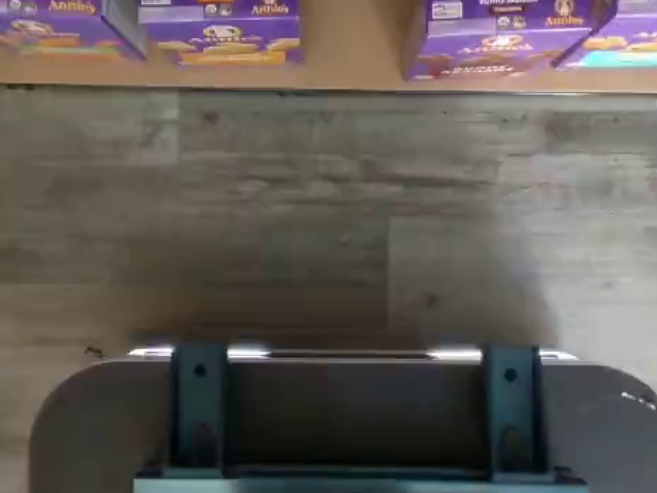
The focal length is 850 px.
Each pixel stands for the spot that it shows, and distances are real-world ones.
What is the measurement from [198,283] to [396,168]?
10.48 inches

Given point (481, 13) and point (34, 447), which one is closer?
point (34, 447)

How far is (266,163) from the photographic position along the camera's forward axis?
986 mm

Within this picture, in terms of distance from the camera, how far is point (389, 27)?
90.3 cm

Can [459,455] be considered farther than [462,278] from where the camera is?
No

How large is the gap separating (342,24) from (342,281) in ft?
0.95

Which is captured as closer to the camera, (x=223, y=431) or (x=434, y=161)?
(x=223, y=431)

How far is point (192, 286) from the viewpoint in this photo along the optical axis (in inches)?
38.97

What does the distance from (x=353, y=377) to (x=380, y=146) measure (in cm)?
38.7

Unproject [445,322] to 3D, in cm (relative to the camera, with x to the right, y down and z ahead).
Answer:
(13.6, 8.8, 99.4)

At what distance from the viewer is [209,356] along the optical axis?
2.102 feet

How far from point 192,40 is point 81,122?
26.2 centimetres

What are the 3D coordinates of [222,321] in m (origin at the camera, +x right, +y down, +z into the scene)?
(-0.124, 0.088, 0.992)

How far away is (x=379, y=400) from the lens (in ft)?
2.19

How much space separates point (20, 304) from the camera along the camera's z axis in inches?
38.93

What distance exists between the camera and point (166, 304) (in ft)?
3.25

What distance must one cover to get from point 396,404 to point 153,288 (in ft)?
1.37

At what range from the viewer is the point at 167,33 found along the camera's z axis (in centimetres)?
74.9

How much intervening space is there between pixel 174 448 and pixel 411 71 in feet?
1.46

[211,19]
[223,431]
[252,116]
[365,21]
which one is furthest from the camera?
[252,116]

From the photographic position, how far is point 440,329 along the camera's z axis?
39.14 inches

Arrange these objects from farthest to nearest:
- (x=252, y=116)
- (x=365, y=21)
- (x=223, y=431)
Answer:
(x=252, y=116), (x=365, y=21), (x=223, y=431)

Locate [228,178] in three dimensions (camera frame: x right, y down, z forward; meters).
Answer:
(-0.117, -0.079, 0.986)
